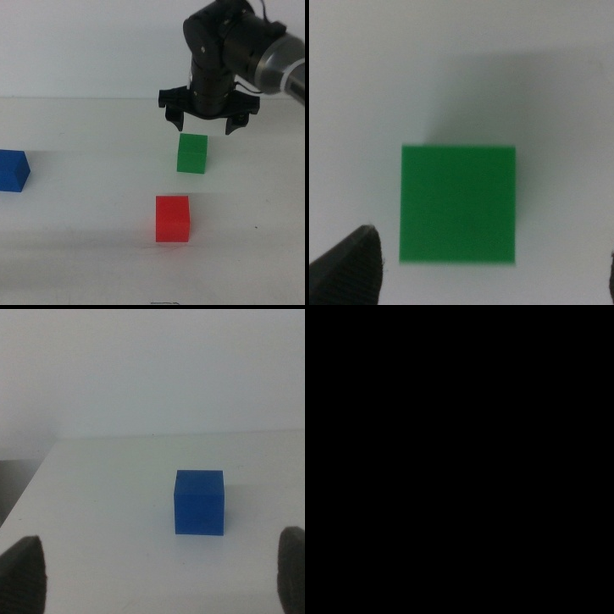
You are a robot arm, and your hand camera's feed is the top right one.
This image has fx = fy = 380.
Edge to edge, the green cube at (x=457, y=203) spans 54 millimeters.
